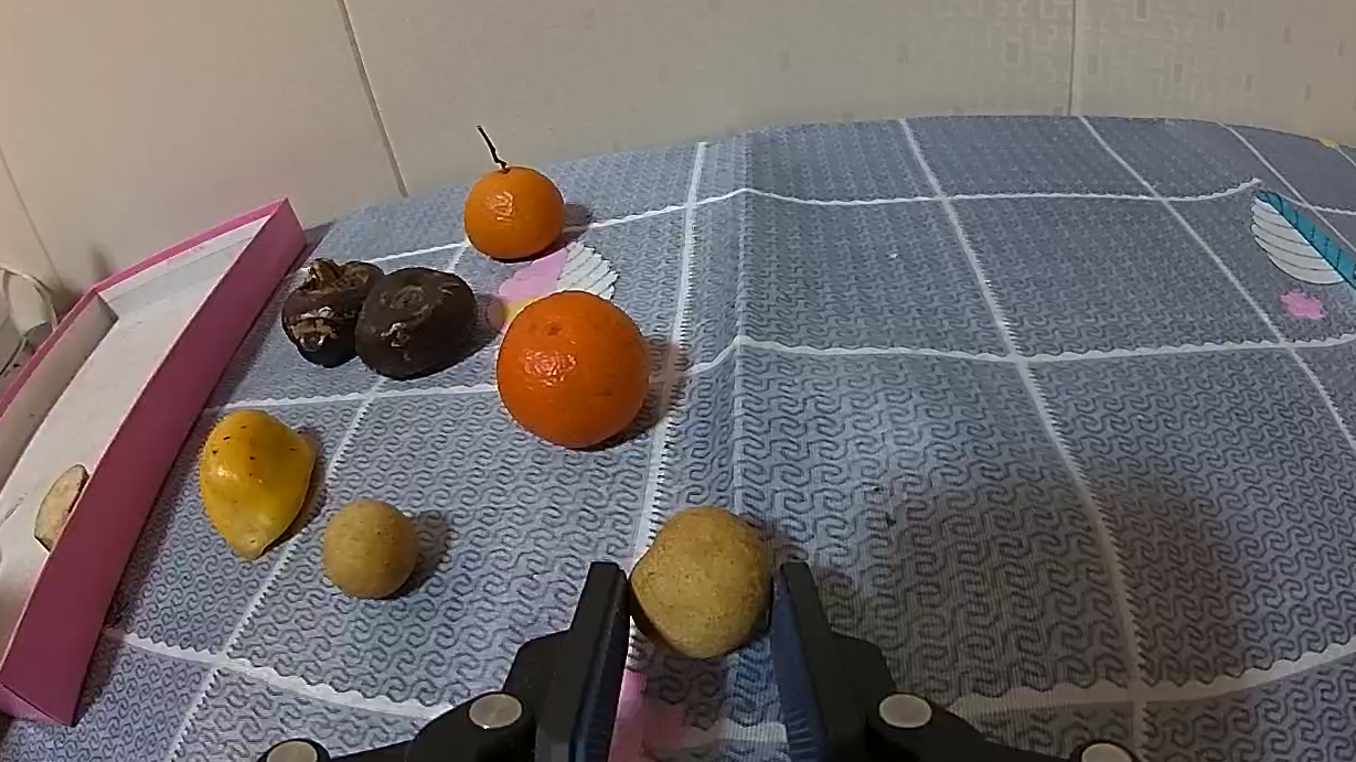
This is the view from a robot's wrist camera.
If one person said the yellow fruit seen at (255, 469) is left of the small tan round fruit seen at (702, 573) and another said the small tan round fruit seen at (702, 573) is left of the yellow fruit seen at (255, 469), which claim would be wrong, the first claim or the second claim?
The second claim.
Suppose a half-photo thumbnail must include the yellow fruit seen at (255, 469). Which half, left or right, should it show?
Left.
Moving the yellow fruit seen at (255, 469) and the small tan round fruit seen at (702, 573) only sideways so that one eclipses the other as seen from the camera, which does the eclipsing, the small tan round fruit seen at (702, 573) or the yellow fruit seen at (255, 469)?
The small tan round fruit.
